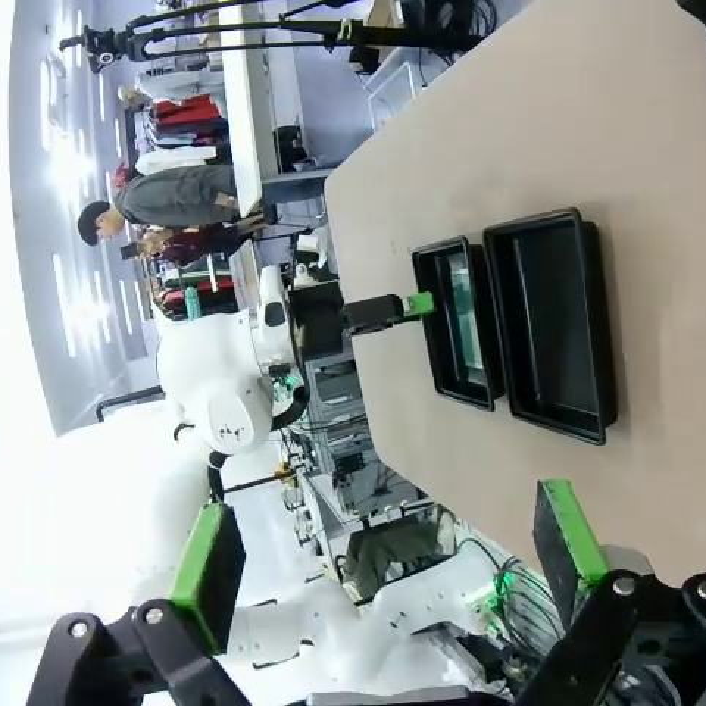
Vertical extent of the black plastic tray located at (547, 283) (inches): 1.2
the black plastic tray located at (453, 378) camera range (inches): 26.8
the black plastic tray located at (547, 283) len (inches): 7.5
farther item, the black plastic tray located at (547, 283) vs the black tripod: black tripod
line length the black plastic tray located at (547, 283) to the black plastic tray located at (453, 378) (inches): 9.6
